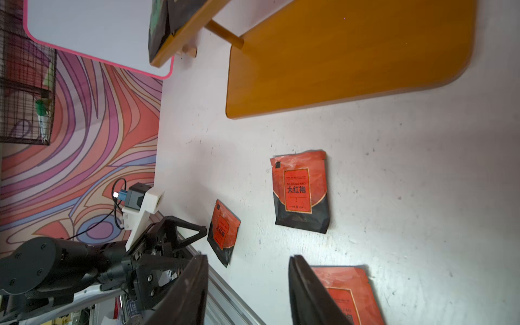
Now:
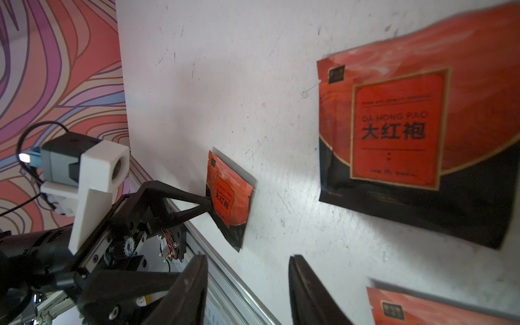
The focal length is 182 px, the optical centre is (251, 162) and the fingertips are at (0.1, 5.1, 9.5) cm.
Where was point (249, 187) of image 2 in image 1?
[238, 221]
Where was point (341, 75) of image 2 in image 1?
[279, 165]
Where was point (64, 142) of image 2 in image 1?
[137, 186]
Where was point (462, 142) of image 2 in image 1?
[315, 194]
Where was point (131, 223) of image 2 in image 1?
[157, 238]
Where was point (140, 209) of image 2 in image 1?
[162, 231]
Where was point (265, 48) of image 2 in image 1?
[250, 147]
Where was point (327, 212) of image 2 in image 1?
[279, 230]
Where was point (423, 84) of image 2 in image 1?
[302, 172]
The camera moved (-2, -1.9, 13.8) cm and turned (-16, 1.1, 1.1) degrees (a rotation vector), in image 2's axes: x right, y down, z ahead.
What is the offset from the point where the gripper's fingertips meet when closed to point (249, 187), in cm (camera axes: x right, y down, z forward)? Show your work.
In image 1: (238, 221)
Lens distortion: small, but non-square pixels can throw off triangulation
Depth by eye ≈ 18.3 cm
Right of the camera ≈ -0.2 cm
Down from the camera ≈ 2.3 cm
Offset = (right, down, depth) − fingertips = (-0.2, 2.3, 18.3) − (0.1, 5.1, 9.5) = (-0.3, -2.8, 8.8) cm
Between the fingers? no
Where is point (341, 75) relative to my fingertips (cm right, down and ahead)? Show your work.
In image 1: (279, 165)
Lens distortion: small
With the camera's turn undone = (279, 165) rotated by (16, -1.1, -1.1) degrees = (276, 113)
Parallax in x = 276 − 341 = -65 px
Pixels from centre = 276 − 251 = 25 px
Depth = (focal length × move right − pixels from centre × move ahead) / parallax = (182 × (-2) − 25 × 13.8) / (-65) = (-364 − 345) / (-65) = -709 / (-65) = 10.9 cm
Right of the camera ≈ 5.5 cm
Down from the camera ≈ -4.9 cm
Offset = (right, down, depth) − fingertips = (5.5, -4.9, 10.9) − (0.1, 5.1, 9.5) = (5.4, -10.0, 1.4) cm
Between the fingers? no
